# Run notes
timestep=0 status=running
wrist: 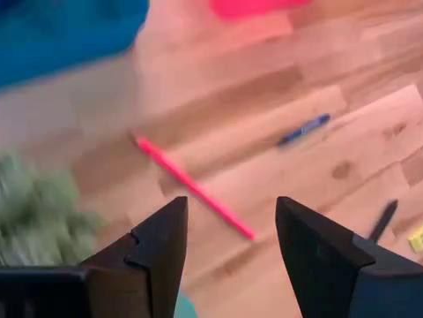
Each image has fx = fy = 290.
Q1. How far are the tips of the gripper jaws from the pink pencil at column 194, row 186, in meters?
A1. about 0.20 meters

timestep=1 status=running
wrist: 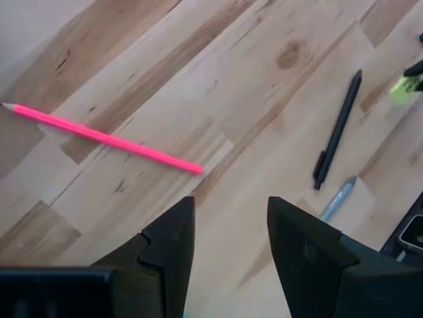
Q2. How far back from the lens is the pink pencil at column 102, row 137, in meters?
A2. about 0.24 meters

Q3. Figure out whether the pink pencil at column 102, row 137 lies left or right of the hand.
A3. left

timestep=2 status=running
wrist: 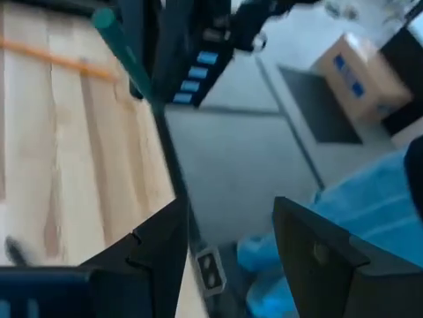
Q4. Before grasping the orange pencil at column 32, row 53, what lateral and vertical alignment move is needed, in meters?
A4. 0.25 meters to the left / 0.06 meters up

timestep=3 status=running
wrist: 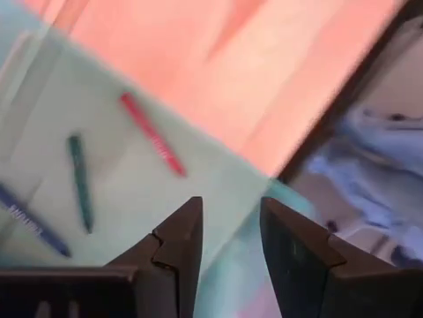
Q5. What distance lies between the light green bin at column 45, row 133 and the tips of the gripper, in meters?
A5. about 0.18 meters

